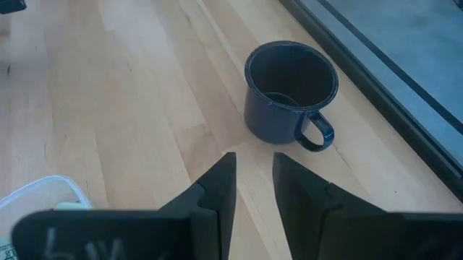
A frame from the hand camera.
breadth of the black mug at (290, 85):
4 in
